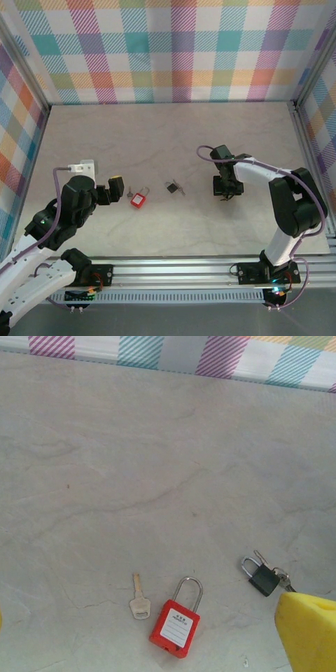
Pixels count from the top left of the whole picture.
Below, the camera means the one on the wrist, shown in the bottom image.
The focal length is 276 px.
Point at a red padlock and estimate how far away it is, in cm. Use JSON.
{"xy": [175, 625], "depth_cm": 28.5}
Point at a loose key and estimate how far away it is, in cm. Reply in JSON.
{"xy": [139, 598], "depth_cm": 31.3}
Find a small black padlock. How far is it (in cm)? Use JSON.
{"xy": [263, 578], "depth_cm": 34.1}
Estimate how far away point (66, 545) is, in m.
0.333
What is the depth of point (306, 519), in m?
0.422
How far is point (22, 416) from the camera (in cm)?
43.7
